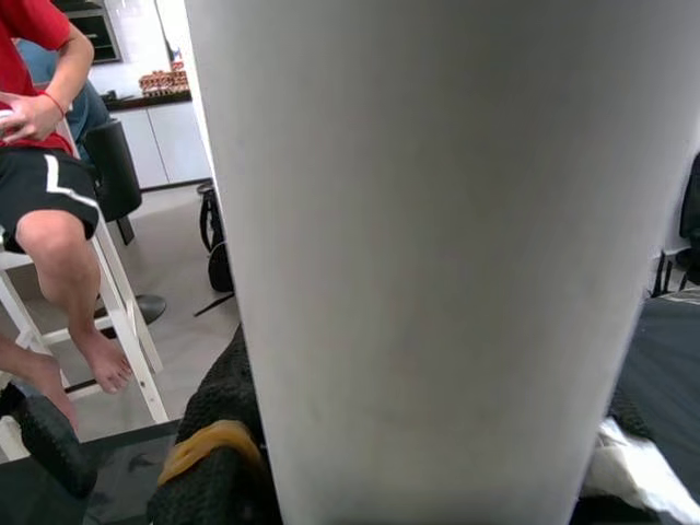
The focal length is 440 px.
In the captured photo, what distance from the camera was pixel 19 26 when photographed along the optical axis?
35.56 inches

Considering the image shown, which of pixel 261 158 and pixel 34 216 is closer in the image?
pixel 261 158

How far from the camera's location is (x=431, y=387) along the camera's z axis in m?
0.06

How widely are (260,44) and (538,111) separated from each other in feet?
0.10

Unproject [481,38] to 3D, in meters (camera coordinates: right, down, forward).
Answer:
(0.014, -0.023, 0.046)

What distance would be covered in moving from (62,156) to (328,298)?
1191 mm

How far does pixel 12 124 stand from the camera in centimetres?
87.5

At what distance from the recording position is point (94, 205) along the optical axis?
976mm

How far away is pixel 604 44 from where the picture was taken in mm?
46

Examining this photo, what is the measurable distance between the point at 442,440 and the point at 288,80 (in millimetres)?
49

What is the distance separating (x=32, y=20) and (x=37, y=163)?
0.952 feet

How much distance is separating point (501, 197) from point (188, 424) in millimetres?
56

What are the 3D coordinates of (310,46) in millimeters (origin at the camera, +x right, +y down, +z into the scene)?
(-5, -23, 48)

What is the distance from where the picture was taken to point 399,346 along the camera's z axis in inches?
2.14

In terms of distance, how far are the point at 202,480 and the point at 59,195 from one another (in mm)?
1073

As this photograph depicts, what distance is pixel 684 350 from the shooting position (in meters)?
0.32

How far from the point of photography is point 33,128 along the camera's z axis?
2.934 feet

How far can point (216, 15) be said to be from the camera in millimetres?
50

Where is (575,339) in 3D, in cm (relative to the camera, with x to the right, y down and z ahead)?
(2.8, 1.1, 5.6)

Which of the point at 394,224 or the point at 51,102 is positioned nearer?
the point at 394,224
